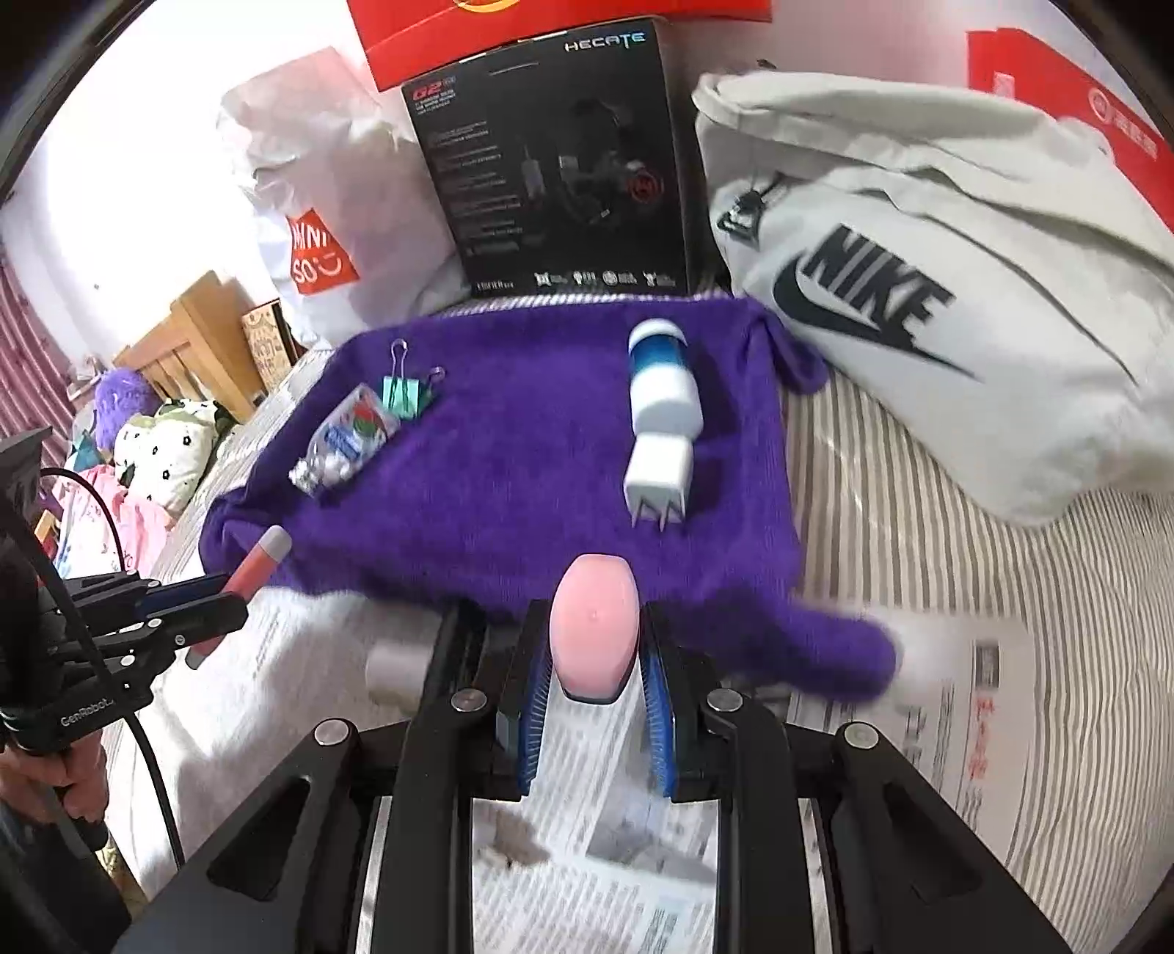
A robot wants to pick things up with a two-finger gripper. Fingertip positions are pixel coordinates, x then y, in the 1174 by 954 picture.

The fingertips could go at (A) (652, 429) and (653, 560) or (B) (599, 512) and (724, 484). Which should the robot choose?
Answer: B

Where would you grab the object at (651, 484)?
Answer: [[613, 481], [713, 495]]

